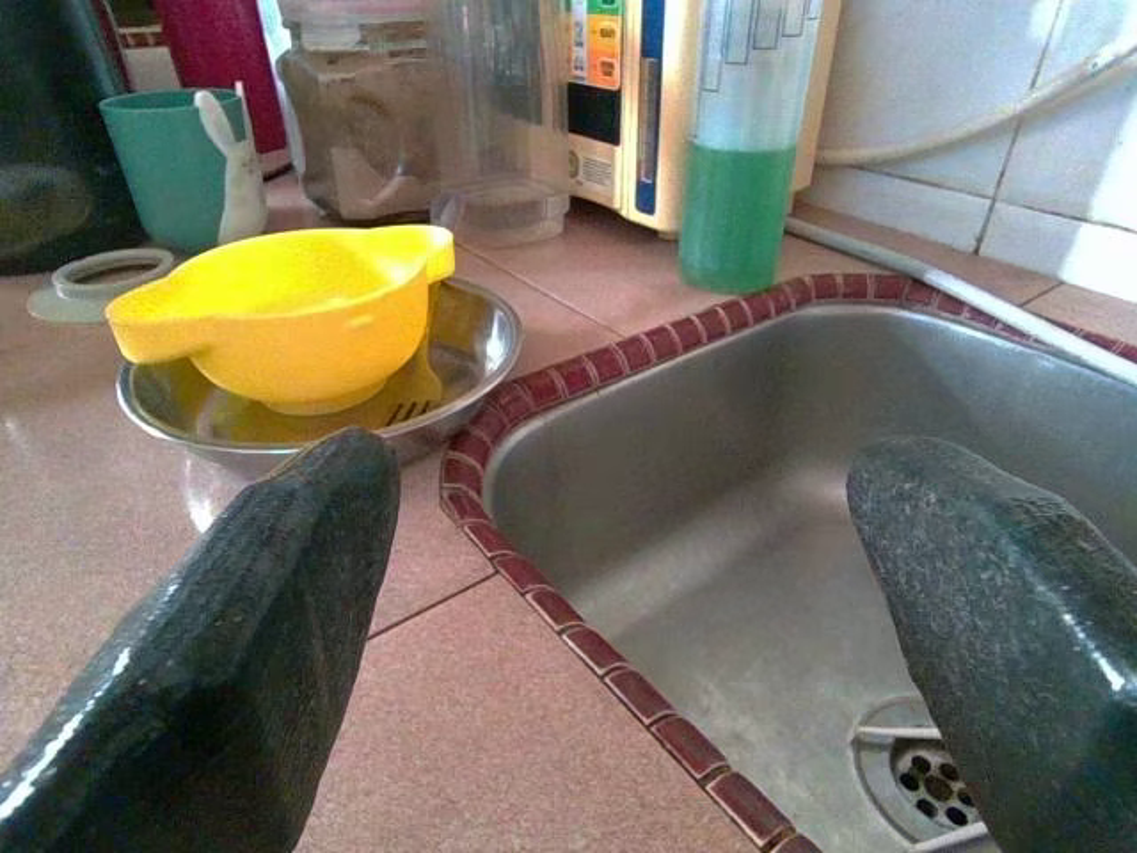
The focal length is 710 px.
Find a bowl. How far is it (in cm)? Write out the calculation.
Pixel: (297, 320)
Endpoints: (113, 328), (427, 317)
Apparent size = √((427 − 113)² + (328 − 317)²) = 314 px
Real size ≈ 11.5 cm
Depth = focal length × real size / apparent size = 710 × 11.5 / 314 = 26.0 cm
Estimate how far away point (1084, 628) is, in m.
0.060
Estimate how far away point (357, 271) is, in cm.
34.1
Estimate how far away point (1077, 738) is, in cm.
6.0
